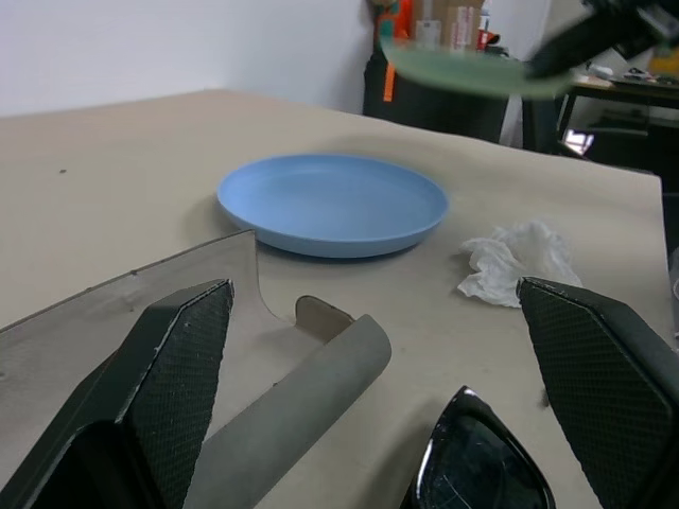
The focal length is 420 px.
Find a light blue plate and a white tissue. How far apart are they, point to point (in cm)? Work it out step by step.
Light blue plate: at (316, 206), depth ≈ 36.3 cm
White tissue: at (524, 249), depth ≈ 28.9 cm
Gap in the image plane ≈ 15.3 cm
Depth gap = 36.3 − 28.9 = 7.4 cm
Straight-line distance = √(gap in the image plane² + depth gap²) = √(15.3² + 7.4²) = 17.0 cm
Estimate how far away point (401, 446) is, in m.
0.167
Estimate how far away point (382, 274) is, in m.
0.282
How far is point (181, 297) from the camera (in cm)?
8.3
